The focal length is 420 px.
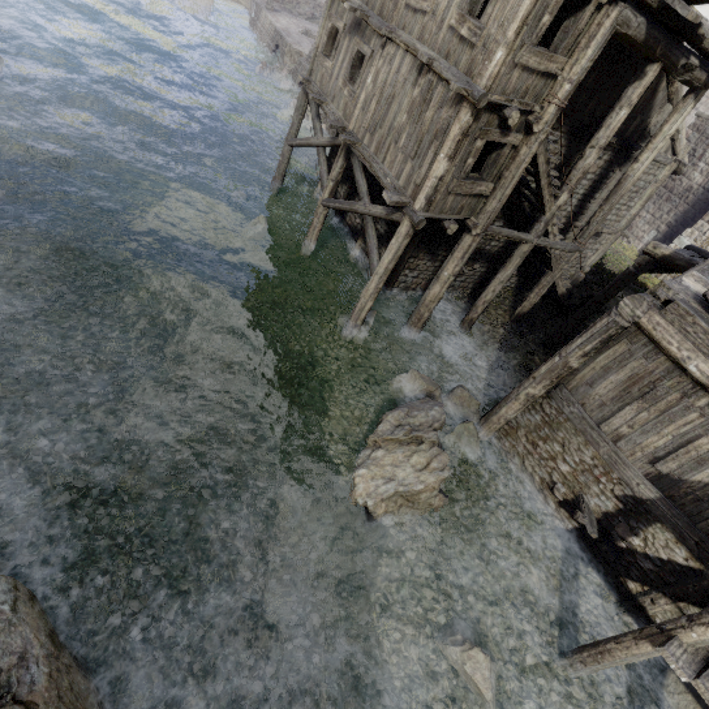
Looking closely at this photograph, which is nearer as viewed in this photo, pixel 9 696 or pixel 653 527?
pixel 9 696

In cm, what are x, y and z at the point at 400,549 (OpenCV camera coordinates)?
(101, 433, 912)

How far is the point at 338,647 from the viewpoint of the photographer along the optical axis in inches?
290

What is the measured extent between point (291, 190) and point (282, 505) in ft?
51.6

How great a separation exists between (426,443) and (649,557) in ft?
17.2

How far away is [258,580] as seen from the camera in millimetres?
7647

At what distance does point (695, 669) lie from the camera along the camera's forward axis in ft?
21.2

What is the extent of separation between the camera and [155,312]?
38.3 feet

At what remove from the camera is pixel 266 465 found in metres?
9.46

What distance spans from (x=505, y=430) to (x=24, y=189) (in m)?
16.7

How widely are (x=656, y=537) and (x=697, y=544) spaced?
2.32 feet

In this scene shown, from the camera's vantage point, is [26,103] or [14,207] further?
[26,103]

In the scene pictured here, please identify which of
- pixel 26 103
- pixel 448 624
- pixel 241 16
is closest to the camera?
pixel 448 624

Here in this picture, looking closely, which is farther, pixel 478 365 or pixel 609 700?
pixel 478 365

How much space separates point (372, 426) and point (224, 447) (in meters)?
3.98

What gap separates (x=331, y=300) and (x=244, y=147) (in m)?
12.0

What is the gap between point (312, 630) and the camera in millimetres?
7405

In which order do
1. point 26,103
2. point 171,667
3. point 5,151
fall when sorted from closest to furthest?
1. point 171,667
2. point 5,151
3. point 26,103

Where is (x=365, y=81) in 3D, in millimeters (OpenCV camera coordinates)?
(301, -8283, 13071)

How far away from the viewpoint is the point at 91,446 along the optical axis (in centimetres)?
830

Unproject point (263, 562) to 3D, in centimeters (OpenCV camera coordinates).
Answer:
(-178, 408, 792)

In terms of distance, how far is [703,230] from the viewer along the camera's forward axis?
20383 millimetres

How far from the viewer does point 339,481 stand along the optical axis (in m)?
9.82
